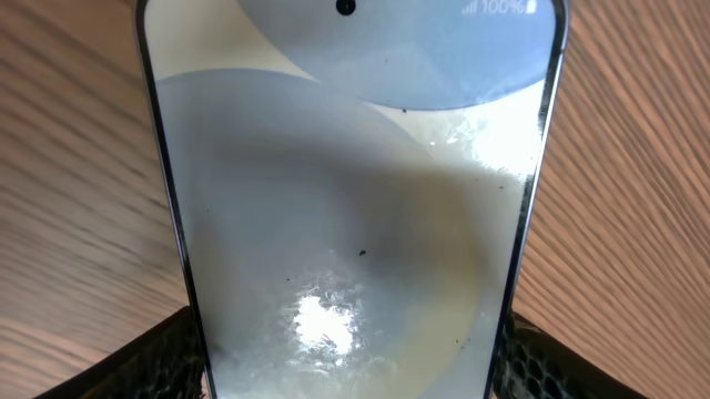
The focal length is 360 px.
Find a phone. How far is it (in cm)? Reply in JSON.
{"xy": [353, 111], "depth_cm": 7.0}
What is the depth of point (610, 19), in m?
0.122
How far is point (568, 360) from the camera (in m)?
0.066
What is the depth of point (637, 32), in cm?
12.5
